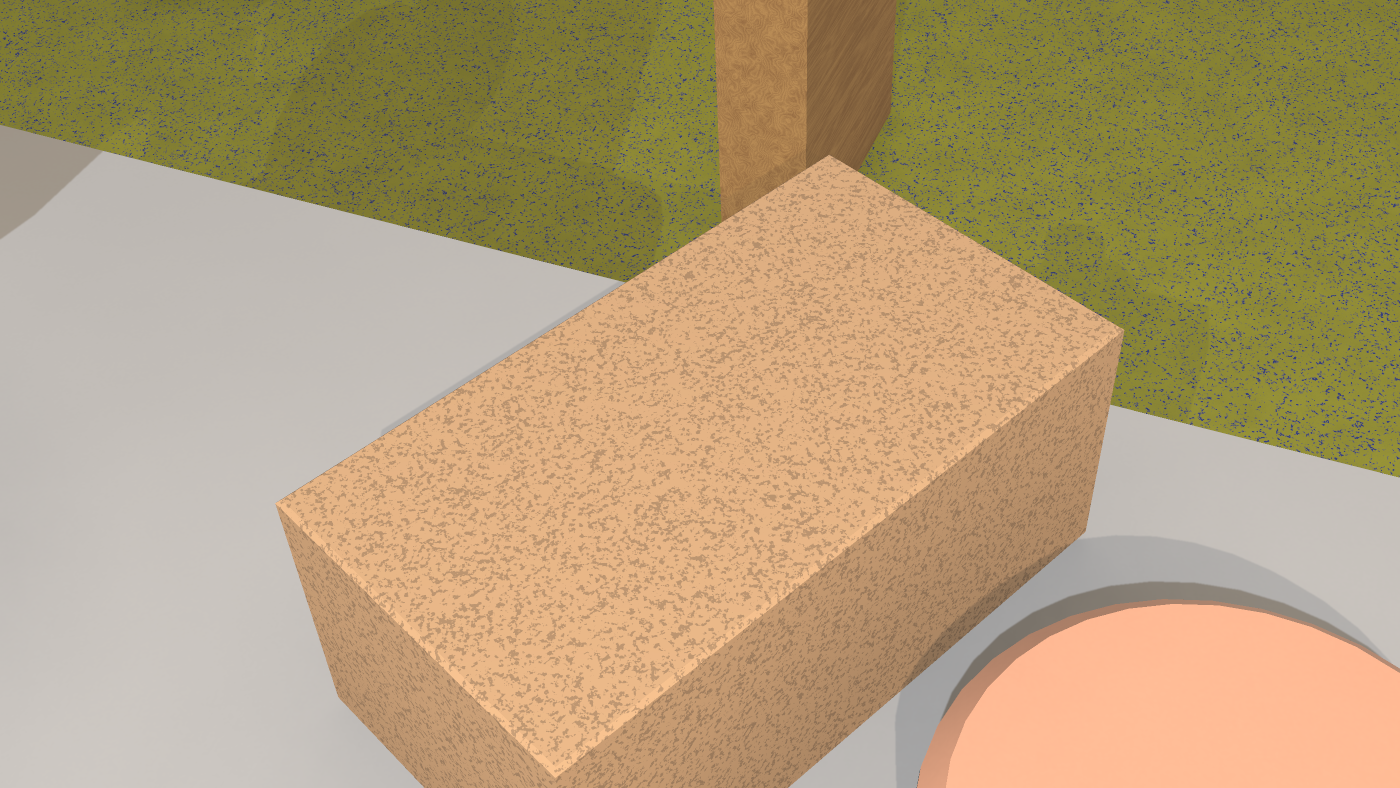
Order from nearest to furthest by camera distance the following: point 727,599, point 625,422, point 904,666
point 727,599
point 625,422
point 904,666

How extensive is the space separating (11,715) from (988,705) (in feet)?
0.543

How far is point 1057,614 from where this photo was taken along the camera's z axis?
11.69 inches

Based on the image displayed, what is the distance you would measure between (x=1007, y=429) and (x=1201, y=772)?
0.058 metres

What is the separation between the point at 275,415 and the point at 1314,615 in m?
0.198

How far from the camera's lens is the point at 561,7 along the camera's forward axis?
6.572 ft

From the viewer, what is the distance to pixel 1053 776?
23.4 cm

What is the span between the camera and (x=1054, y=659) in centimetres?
24.8

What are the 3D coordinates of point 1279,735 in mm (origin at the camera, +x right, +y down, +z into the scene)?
(81, 48, 238)

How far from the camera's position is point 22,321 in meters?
0.361

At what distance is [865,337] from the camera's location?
273 mm

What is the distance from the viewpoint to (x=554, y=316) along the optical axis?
35.6 cm

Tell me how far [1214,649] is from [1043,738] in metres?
0.031

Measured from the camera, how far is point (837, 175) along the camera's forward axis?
30.2 centimetres

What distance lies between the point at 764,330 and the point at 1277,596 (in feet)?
0.341

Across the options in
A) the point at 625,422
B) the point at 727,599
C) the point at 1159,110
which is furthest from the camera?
the point at 1159,110

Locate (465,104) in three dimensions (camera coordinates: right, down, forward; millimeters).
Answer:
(-258, -318, 1874)

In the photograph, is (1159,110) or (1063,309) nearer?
(1063,309)

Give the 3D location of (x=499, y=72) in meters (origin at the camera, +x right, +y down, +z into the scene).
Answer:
(-0.225, -0.361, 1.914)

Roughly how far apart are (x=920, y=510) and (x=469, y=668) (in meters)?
0.071

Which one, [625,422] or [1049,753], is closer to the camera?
[1049,753]

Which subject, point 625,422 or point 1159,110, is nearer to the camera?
point 625,422

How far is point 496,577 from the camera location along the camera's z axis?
241 mm
